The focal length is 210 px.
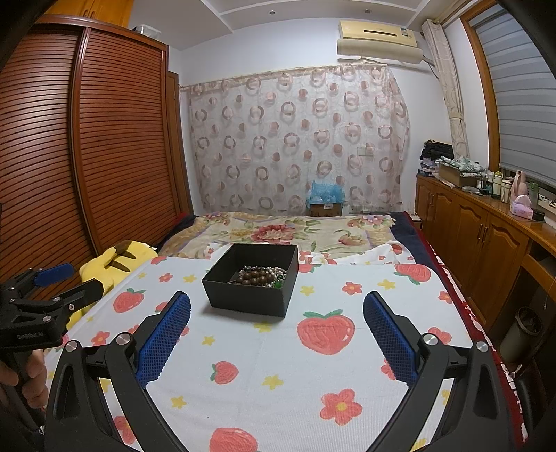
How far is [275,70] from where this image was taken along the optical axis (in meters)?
1.698

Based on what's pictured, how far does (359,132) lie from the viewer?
1810 mm

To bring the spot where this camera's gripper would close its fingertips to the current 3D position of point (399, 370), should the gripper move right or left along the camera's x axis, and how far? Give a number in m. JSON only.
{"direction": "right", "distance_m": 0.047}

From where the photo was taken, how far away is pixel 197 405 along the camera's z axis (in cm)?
17.1

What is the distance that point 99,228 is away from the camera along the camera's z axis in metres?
0.741

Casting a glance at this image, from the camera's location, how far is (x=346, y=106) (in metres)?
1.735

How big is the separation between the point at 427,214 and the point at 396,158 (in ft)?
2.066

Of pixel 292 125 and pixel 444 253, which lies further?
pixel 292 125

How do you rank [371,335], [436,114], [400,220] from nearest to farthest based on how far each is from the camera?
1. [371,335]
2. [400,220]
3. [436,114]

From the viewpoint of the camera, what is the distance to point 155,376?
2.49 inches

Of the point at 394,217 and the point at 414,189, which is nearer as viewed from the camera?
the point at 394,217

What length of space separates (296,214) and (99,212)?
185.7 cm

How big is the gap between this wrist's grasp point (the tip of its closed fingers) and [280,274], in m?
0.243

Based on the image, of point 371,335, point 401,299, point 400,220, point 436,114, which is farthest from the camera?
point 436,114

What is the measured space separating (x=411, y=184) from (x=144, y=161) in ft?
7.745

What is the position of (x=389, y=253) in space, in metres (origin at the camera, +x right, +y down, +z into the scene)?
(0.504, 0.088, 0.871)

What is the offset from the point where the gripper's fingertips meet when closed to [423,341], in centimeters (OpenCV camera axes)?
(5.4, 0.4, -7.0)

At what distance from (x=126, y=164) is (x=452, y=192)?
217.1cm

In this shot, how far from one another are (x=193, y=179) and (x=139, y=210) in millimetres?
1401

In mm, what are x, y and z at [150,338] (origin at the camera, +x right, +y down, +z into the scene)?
(-51, 42, 67)

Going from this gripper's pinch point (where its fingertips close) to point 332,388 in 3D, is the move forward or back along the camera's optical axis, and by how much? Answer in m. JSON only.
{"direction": "forward", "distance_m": 0.058}

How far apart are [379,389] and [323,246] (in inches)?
37.91

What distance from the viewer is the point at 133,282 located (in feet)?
1.357

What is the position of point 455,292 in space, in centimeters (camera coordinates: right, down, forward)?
(70.4, 23.1, 60.5)

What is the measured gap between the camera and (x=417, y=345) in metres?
0.060

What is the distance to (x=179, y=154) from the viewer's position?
2.035m

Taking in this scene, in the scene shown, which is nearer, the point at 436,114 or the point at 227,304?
the point at 227,304
